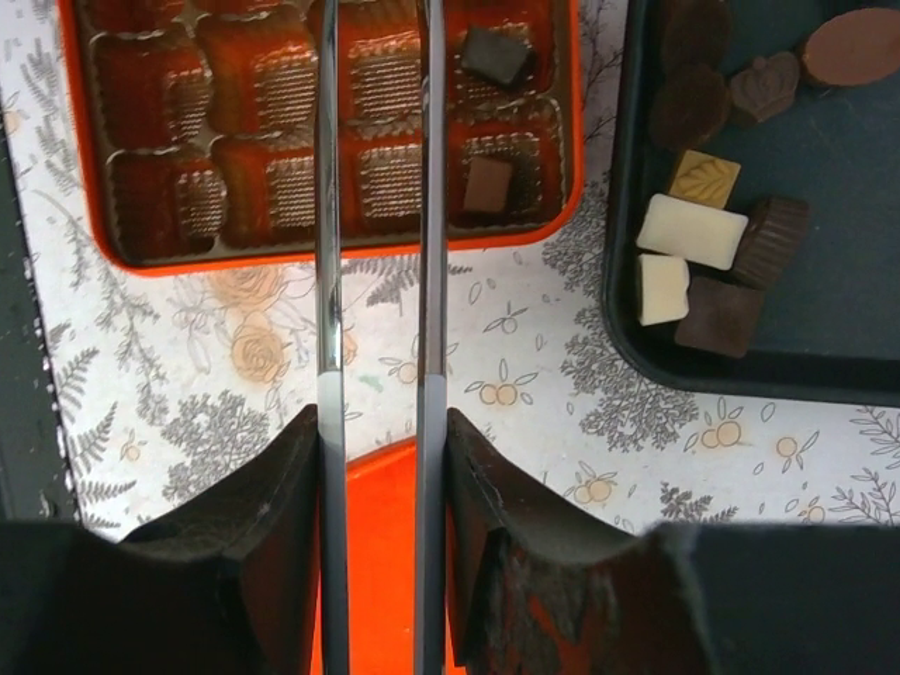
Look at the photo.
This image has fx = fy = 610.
Measured from the camera, the black tray is 24.3 cm away.
Measured from the camera, the dark chocolate seen at <717, 324> is 23.5 cm away.
Measured from the camera, the fern-printed table covering is 30.0 cm away.
